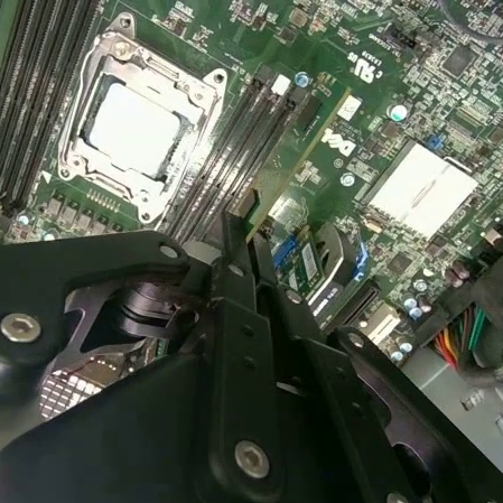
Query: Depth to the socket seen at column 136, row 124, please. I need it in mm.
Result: That's 247 millimeters.
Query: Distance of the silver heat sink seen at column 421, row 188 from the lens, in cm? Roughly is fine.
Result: It's roughly 25 centimeters from the lens.
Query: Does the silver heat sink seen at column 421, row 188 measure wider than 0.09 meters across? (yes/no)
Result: no
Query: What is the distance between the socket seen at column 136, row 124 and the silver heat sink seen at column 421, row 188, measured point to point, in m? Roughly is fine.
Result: It comes to 0.16 meters.
